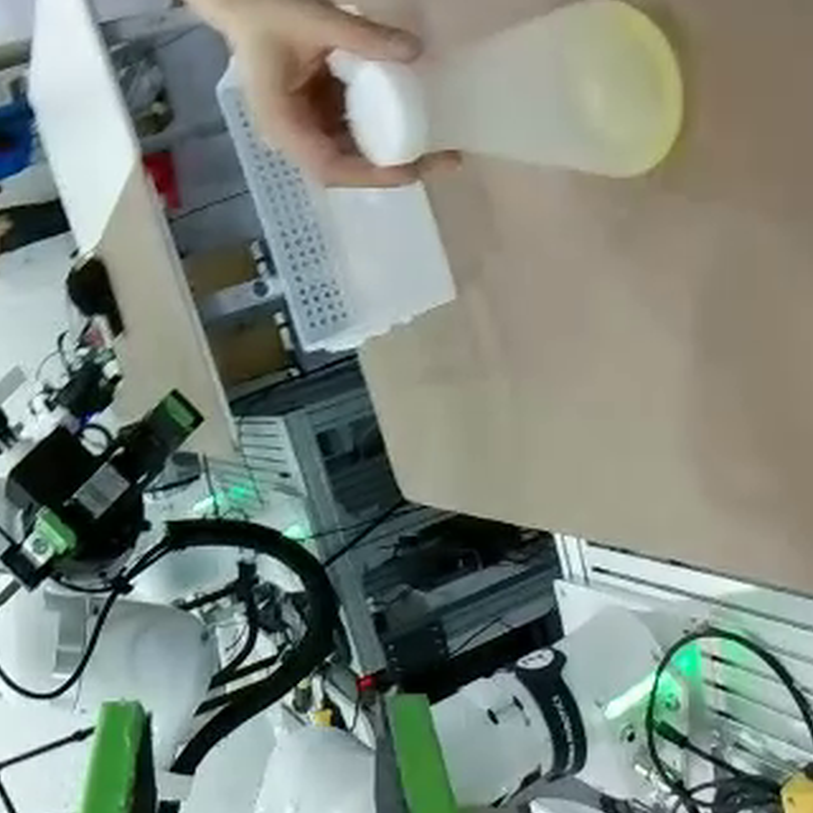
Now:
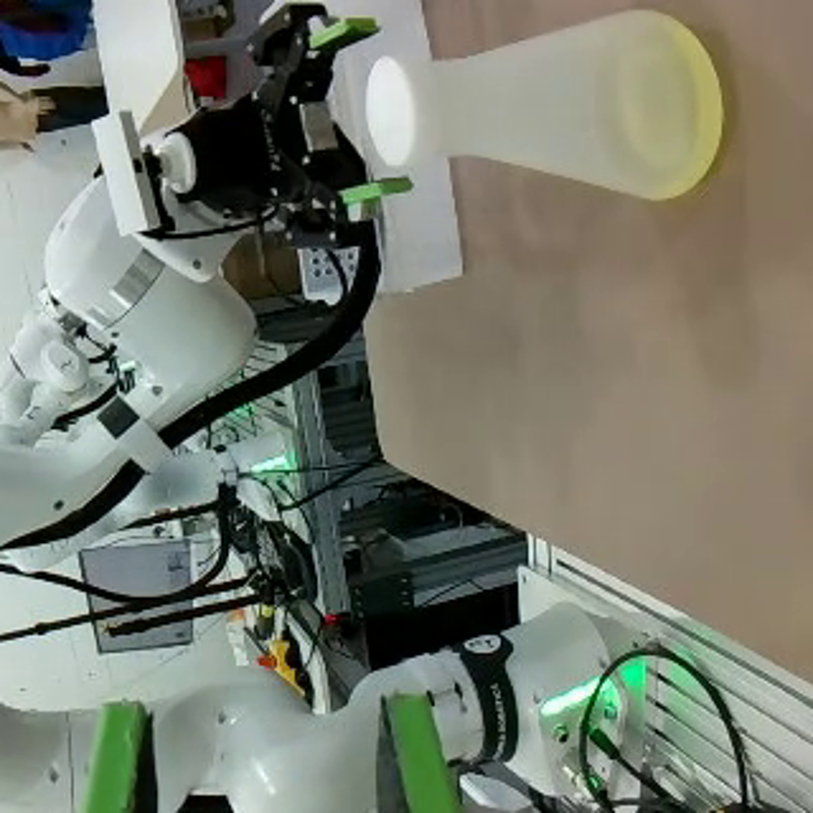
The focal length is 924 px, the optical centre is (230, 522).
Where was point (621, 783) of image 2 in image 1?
[694, 771]
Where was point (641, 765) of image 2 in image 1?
[711, 749]
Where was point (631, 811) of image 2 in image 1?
[710, 794]
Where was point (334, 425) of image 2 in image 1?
[340, 489]
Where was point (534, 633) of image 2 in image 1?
[583, 641]
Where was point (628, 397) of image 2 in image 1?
[641, 378]
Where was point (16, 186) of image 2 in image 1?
out of view
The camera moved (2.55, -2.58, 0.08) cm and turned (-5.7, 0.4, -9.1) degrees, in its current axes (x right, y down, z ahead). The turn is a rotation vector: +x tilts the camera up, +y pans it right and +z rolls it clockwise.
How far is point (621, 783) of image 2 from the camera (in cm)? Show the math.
Same point in image 1: (694, 771)
Lens distortion: too large to triangulate
Depth ≈ 82.3 cm
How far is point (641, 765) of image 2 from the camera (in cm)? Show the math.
Same point in image 1: (711, 749)
Lens distortion: too large to triangulate
Depth ≈ 80.0 cm
